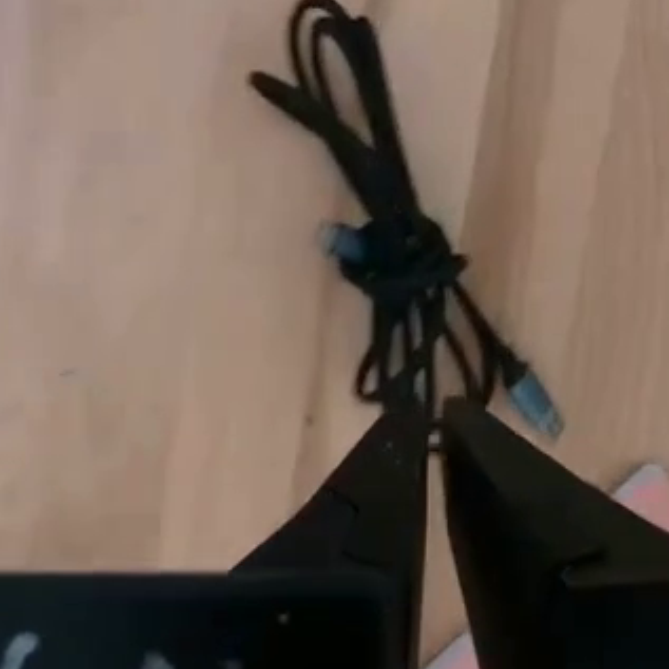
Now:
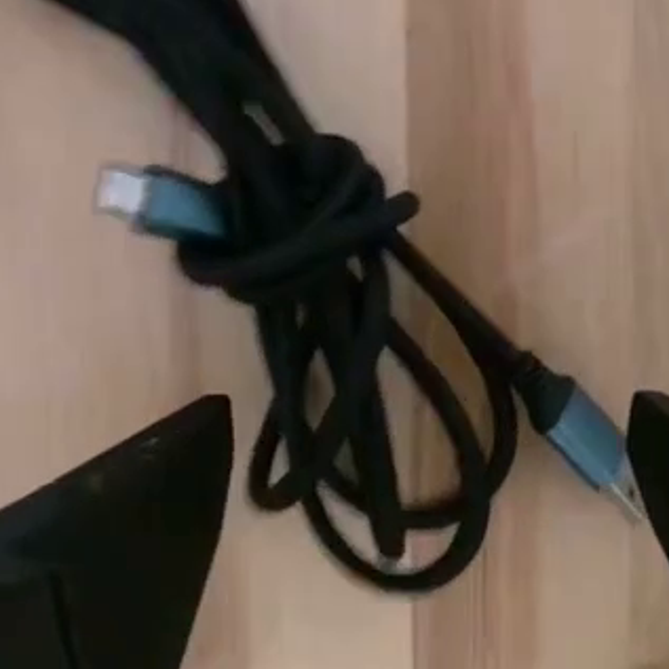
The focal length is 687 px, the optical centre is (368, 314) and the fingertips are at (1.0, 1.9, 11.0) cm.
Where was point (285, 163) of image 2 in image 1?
[403, 225]
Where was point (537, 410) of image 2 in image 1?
[507, 375]
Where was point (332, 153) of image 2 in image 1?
[429, 232]
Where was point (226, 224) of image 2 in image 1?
[365, 256]
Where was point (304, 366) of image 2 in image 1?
[391, 330]
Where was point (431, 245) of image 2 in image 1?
[471, 284]
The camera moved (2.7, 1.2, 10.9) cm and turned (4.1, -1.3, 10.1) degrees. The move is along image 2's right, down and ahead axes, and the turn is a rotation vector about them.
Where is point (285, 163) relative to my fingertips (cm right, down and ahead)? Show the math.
In image 1: (403, 225)
Lens distortion: small
Corrected for the turn = (403, 225) rotated by (-4.1, 1.3, -10.1) degrees = (407, 268)
Parallax in x = 407 - 285 = 122 px
Pixels from centre = 407 - 368 = 39 px
Depth = (focal length · move right - pixels from centre · move ahead) / parallax = (687 · 2.7 - 39 · 10.9) / 122 = (1854.9 - 425.1) / 122 = 1429.8 / 122 = 11.7 cm
Right of the camera = (x - centre x) · depth / focal length = (285 - 368) · 11.7 / 687 = -1.4 cm
Down from the camera = (y - centre y) · depth / focal length = (163 - 314) · 11.7 / 687 = -2.6 cm
From the fingertips = (right, down, depth) - fingertips = (-1.4, -2.6, 11.7) - (1.0, 1.9, 11.0) = (-2.4, -4.5, 0.7) cm
Between the fingers? no
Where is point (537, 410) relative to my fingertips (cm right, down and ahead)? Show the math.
In image 1: (507, 375)
Lens distortion: small, but the point shifts too little to triangulate reliably
Depth ≈ 12.8 cm
Right of the camera = (x - centre x) · depth / focal length = (537 - 368) · 12.8 / 687 = 3.1 cm
Down from the camera = (y - centre y) · depth / focal length = (410 - 314) · 12.8 / 687 = 1.8 cm
From the fingertips = (right, down, depth) - fingertips = (3.1, 1.8, 12.8) - (1.0, 1.9, 11.0) = (2.1, -0.1, 1.8) cm
Between the fingers? no
